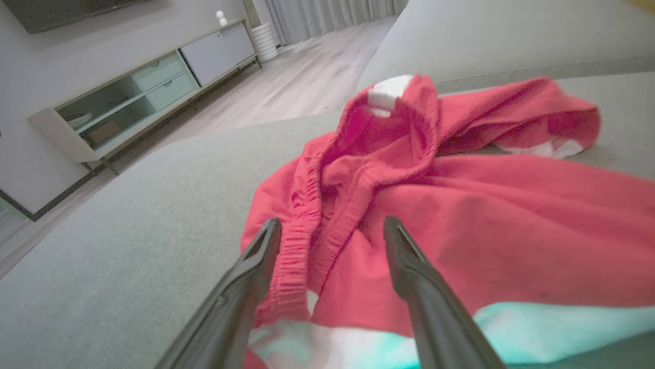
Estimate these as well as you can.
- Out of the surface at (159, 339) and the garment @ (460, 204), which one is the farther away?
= surface at (159, 339)
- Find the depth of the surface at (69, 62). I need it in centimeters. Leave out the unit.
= 159.8
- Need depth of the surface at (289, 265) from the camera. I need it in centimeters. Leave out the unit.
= 13.2
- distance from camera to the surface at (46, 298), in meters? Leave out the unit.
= 0.254
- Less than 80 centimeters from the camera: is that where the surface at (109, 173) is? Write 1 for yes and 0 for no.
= 0
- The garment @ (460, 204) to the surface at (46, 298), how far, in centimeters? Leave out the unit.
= 40.0
